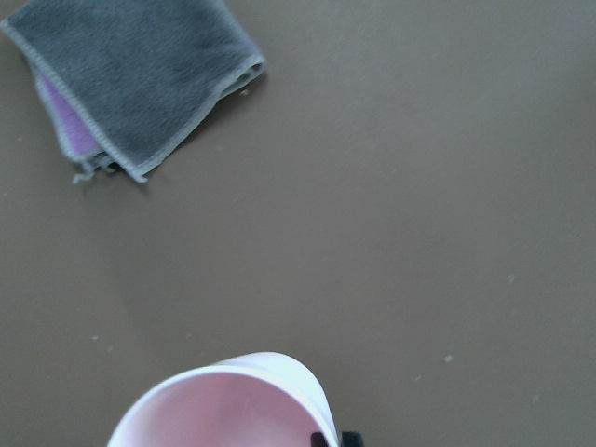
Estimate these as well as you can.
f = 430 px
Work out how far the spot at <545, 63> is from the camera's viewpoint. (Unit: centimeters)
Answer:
23.7 centimeters.
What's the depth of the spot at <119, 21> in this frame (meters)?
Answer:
0.261 meters.
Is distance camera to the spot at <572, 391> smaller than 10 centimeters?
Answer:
No.
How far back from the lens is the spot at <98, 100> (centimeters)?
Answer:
25.8 centimeters.
